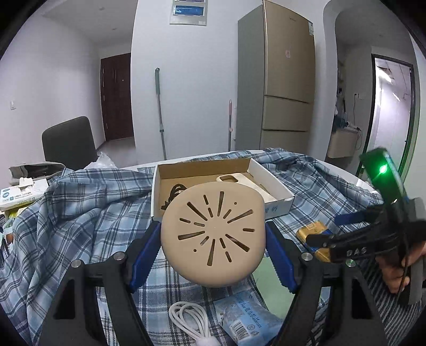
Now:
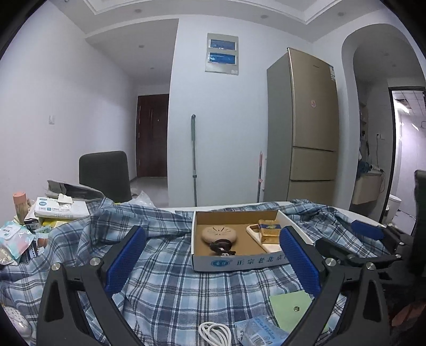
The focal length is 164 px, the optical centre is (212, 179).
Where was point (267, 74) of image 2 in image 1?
[238, 25]
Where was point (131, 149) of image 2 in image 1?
[98, 114]
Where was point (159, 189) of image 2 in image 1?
[128, 150]
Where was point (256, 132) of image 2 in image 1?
[225, 82]
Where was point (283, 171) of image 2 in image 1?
[254, 120]
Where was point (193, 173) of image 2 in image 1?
[160, 128]
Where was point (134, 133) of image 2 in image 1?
[98, 97]
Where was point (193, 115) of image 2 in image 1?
[157, 68]
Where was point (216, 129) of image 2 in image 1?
[182, 81]
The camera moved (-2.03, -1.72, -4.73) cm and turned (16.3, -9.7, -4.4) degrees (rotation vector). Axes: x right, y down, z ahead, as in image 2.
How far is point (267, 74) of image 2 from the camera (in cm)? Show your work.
Same point in image 1: (238, 25)
Lens distortion: too large to triangulate
Depth ≈ 133.5 cm
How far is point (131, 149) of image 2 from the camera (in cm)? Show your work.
Same point in image 1: (98, 114)
Lens distortion: too large to triangulate
Depth ≈ 358.3 cm
